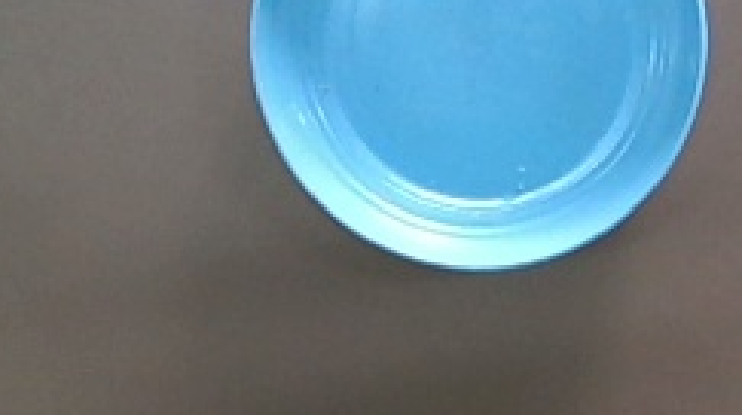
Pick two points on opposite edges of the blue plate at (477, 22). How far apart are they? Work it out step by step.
Actual size ≈ 19.7 cm
Edges: (254, 39), (706, 39)
Size in pixels = 706 − 254 = 452 px
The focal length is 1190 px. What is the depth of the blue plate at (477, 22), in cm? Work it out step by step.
Distance from the camera = focal length × actual size / size in pixels = 1190 × 19.7 / 452 = 51.9 cm
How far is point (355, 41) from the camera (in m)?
0.530
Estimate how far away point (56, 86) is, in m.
0.534
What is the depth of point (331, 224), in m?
0.554
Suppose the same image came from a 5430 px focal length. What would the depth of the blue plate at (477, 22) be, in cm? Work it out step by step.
Distance from the camera = focal length × actual size / size in pixels = 5430 × 19.7 / 452 = 236.7 cm
